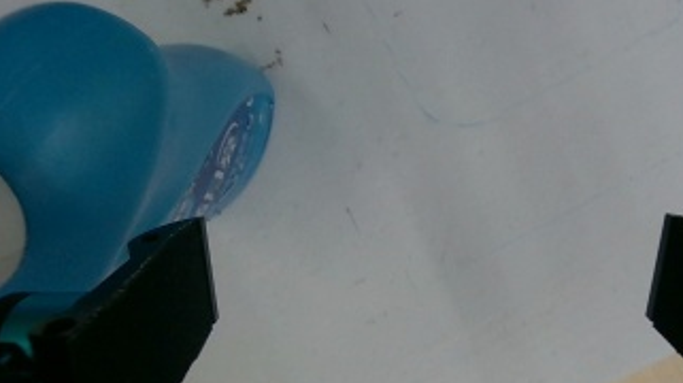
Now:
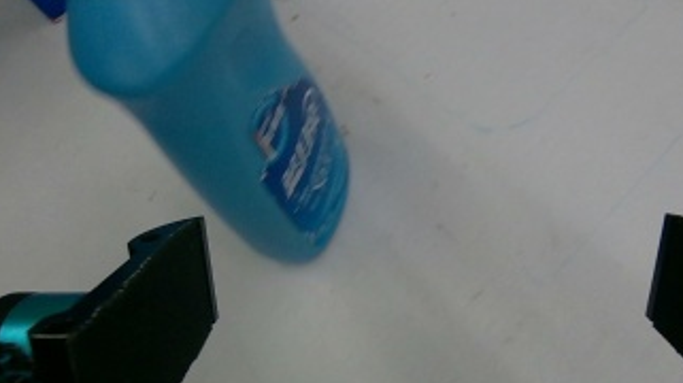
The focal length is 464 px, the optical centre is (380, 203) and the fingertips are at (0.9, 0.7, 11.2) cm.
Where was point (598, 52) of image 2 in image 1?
[592, 63]
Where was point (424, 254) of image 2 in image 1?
[325, 231]
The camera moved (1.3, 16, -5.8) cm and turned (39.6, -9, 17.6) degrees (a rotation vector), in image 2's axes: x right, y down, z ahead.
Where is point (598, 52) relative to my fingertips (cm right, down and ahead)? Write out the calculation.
In image 1: (592, 63)
Lens distortion: small
With the camera's turn undone = (592, 63) rotated by (-39.6, 9, -17.6) degrees = (680, 318)
Disparity in y = 318 - 52 = 266 px
Pixels from centre = 318 - 203 = 115 px
Depth = (focal length × move down - pixels from centre × move ahead) / disparity = (464 × 16 - 115 × (-5.8)) / 266 = (7424 - (-667)) / 266 = 8091 / 266 = 30.4 cm
Right of the camera ≈ 14.4 cm
Down from the camera ≈ -10.0 cm
Offset = (right, down, depth) - fingertips = (14.4, -10.0, 30.4) - (0.9, 0.7, 11.2) = (13.5, -10.7, 19.2) cm
Between the fingers? no
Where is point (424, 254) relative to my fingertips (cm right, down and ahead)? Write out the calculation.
In image 1: (325, 231)
Lens distortion: small
With the camera's turn undone = (325, 231) rotated by (-39.6, 9, -17.6) degrees = (472, 640)
Disparity in y = 640 - 254 = 386 px
Pixels from centre = 640 - 203 = 437 px
Depth = (focal length × move down - pixels from centre × move ahead) / disparity = (464 × 16 - 437 × (-5.8)) / 386 = (7424 - (-2534.6)) / 386 = 9958.6 / 386 = 25.8 cm
Right of the camera = (x - centre x) × depth / focal length = (424 - 380) × 25.8 / 464 = 2.4 cm
Down from the camera = (y - centre y) × depth / focal length = (254 - 203) × 25.8 / 464 = 2.8 cm
Offset = (right, down, depth) - fingertips = (2.4, 2.8, 25.8) - (0.9, 0.7, 11.2) = (1.5, 2.1, 14.6) cm
Between the fingers? no
